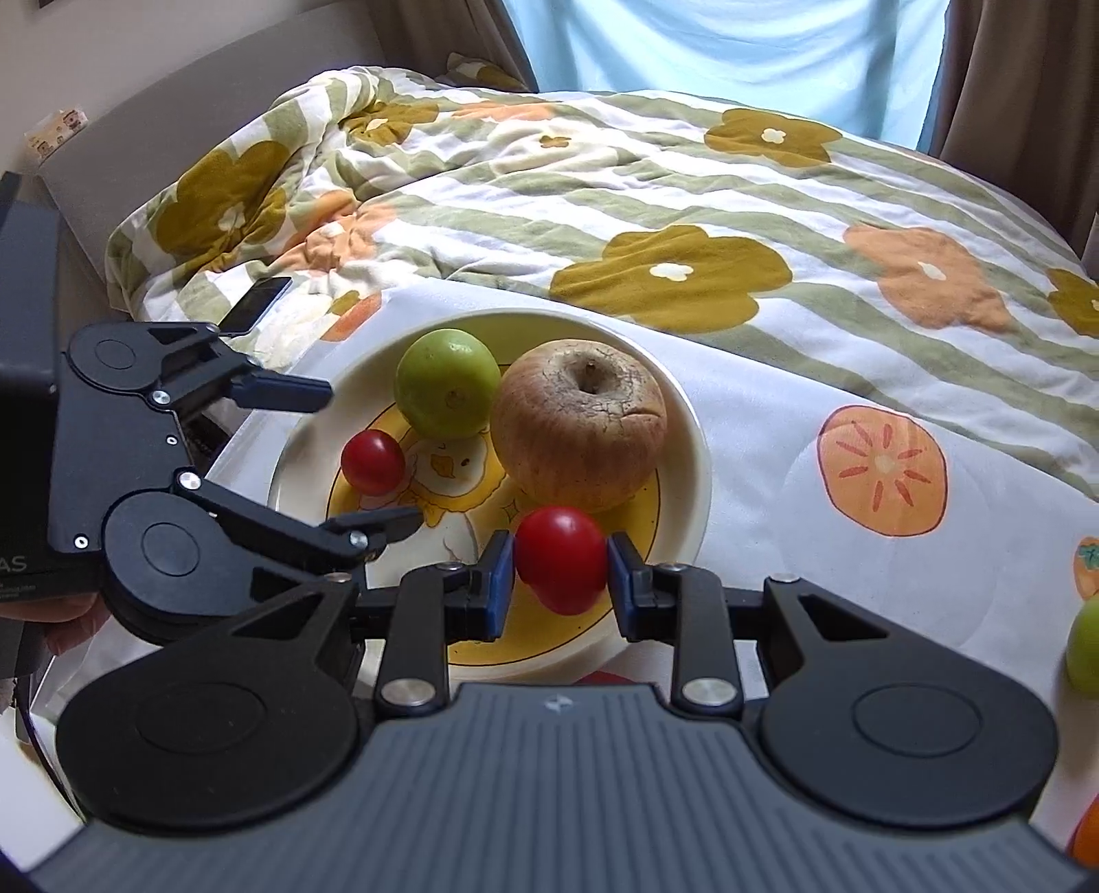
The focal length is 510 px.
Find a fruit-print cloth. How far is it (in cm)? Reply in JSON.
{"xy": [790, 440], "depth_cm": 24.3}
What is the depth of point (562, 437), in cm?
18.3
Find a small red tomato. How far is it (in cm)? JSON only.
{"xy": [373, 462], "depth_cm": 22.7}
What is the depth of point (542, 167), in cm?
84.3
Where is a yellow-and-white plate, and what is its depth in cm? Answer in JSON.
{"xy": [691, 440], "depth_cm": 20.8}
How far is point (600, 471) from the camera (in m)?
0.18
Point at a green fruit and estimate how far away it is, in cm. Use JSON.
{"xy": [447, 382], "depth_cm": 22.9}
